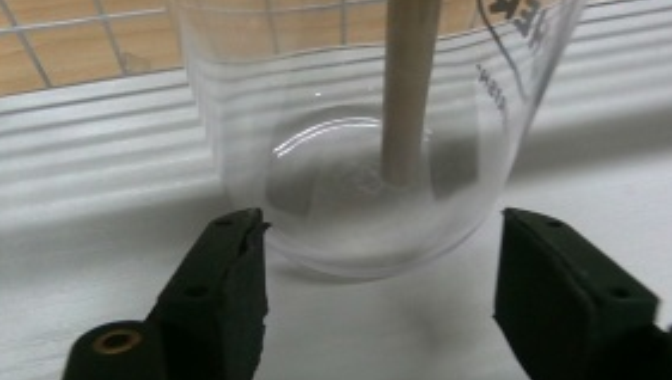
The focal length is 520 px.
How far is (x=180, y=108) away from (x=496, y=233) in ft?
0.33

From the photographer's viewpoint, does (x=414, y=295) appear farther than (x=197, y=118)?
No

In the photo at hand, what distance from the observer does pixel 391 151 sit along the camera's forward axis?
0.09 m

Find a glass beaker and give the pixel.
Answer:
(352,173)

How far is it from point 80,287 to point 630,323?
0.12 meters

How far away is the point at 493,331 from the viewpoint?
12.0cm

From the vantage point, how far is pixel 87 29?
21.2 centimetres

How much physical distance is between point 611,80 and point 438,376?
11.6 centimetres

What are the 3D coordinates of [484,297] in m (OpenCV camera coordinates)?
(0.036, 0.026, 0.125)

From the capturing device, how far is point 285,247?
0.12m

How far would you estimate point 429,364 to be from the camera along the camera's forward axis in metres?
0.12

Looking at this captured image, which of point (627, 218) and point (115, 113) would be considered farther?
point (115, 113)

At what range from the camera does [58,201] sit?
0.466 ft

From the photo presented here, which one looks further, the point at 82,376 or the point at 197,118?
the point at 197,118

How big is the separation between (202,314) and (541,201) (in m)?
0.10

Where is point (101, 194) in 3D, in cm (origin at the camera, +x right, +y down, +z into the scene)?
(-6.5, 0.1, 14.3)

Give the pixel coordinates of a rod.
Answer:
[410, 87]

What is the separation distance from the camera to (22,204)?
0.14 metres

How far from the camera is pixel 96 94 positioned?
0.548 feet
